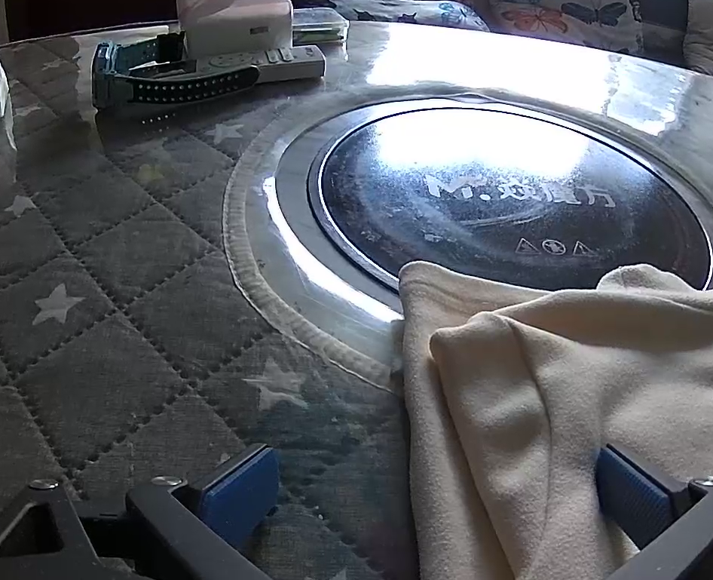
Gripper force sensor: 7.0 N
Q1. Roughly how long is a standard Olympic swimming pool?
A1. 50 metres

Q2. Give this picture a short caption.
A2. Folded cloth beside a round black panel

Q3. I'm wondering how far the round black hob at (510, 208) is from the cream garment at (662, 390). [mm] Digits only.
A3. 152

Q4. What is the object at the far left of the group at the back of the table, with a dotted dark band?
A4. It looks like a wristwatch

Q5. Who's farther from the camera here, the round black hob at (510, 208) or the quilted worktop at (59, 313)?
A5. round black hob

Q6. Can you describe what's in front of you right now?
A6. I'm looking over a table with a grey, quilted, star-patterned covering and a round black glass panel set into it. A folded cream cloth lies between my gripper's blue-padded fingers and partly over the panel's edge. At the back are a watch-like strap, some white items and, beyond the table, butterfly-print fabric.

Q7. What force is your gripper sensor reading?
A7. 7.0 N

